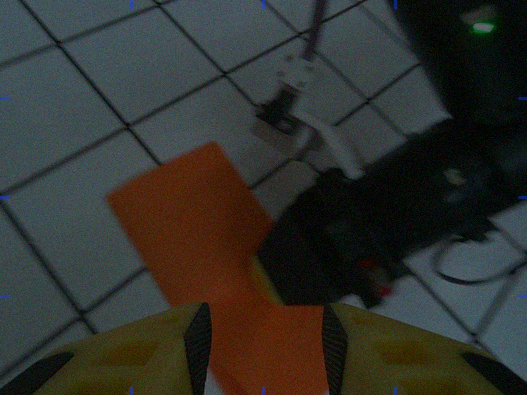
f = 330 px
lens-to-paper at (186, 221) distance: 0.237 m
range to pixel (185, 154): 0.258 m
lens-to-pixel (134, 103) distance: 0.265 m
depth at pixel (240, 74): 0.299 m
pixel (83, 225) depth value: 0.221 m
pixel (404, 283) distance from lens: 0.253 m
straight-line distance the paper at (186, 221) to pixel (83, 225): 0.069 m
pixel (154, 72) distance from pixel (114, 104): 0.047 m
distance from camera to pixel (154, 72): 0.281 m
